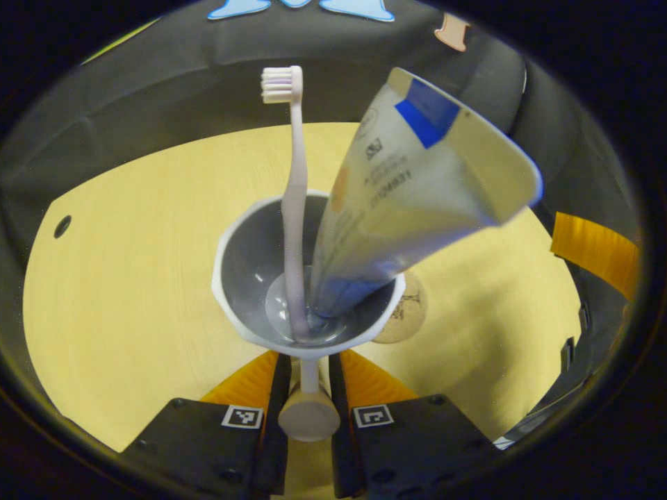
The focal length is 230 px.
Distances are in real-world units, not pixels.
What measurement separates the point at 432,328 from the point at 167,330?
0.886 feet

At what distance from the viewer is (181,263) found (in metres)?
0.196

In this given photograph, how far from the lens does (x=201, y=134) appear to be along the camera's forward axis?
1.181ft

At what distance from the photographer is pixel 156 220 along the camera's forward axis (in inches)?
8.57

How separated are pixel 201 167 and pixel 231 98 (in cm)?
20.7

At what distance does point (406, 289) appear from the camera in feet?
0.743

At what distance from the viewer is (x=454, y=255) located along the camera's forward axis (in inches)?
10.72

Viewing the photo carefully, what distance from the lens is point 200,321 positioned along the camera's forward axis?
0.558 ft

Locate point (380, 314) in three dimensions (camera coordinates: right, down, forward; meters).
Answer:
(0.020, 0.030, 0.087)

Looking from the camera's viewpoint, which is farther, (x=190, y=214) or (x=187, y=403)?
(x=190, y=214)

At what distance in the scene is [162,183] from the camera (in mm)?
257

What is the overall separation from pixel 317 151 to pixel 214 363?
0.379 metres

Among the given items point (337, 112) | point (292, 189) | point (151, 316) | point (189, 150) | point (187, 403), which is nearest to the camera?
point (187, 403)

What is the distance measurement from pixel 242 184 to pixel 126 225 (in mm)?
184

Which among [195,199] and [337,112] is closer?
[195,199]

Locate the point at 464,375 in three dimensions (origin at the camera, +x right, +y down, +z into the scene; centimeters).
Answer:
(15.7, 15.7, 18.3)

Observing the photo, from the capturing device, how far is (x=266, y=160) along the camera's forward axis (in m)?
0.316

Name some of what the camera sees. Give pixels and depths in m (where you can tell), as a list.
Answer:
- toothpaste tube (406, 195)
- pale toothbrush (294, 208): 0.099 m
- wooden desktop (136, 292): 0.163 m
- grey cup (246, 243): 0.100 m
- round cork coaster (408, 317): 0.209 m
